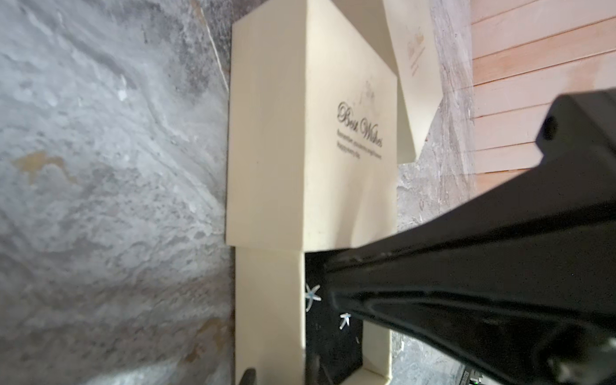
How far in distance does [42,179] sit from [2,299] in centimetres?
2.5

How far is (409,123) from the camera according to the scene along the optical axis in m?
0.168

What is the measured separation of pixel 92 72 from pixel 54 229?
39 mm

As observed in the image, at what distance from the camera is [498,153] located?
0.689 meters

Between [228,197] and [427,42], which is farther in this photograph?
[427,42]

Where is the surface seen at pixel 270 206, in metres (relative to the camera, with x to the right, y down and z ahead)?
(-0.012, 0.004, 0.092)

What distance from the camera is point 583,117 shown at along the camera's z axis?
0.090 metres

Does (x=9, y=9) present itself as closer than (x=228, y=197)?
Yes

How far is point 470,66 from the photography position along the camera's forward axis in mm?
611

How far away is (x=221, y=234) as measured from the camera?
10.4 centimetres

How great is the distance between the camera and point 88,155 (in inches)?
2.83

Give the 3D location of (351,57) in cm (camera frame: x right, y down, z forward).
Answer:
(1.5, -4.5, 11.2)

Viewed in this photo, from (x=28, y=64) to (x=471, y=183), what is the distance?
0.628m

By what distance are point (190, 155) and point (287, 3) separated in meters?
0.055

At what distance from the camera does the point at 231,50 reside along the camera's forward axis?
0.368ft

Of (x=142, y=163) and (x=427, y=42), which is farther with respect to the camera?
(x=427, y=42)

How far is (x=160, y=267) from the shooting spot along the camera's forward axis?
0.085m

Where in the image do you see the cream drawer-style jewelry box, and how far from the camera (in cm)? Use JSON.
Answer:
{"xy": [308, 121], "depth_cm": 8.8}
